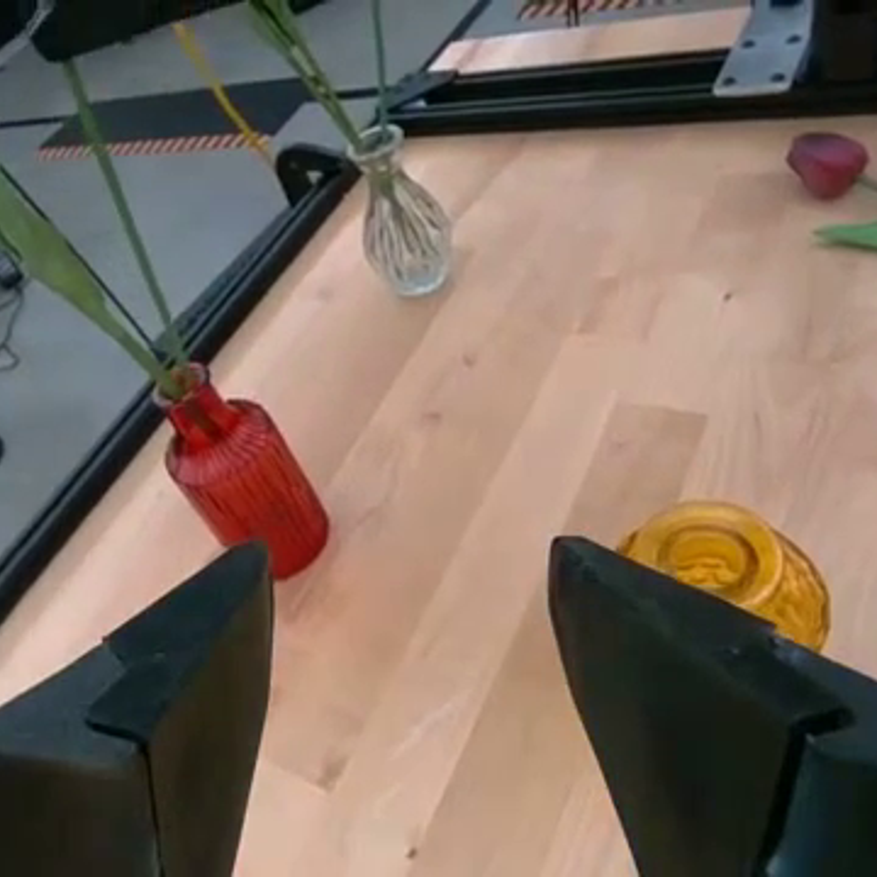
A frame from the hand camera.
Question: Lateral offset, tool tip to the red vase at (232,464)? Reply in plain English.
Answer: Measured left/right from the fingertips, the red vase at (232,464) sits 59 mm left.

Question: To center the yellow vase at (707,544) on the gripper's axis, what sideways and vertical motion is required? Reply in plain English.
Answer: To center the yellow vase at (707,544) on the tool axis, the gripper moves 112 mm right and 63 mm down.

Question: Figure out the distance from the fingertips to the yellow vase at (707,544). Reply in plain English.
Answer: The Euclidean distance from the gripper fingertips to the yellow vase at (707,544) is 187 mm.

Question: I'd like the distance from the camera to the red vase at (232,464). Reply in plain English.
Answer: From the lens, the red vase at (232,464) is about 380 mm away.

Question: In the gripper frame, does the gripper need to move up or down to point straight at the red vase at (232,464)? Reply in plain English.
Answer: To aim directly at the red vase at (232,464), the end effector must shift, in its own frame, down.

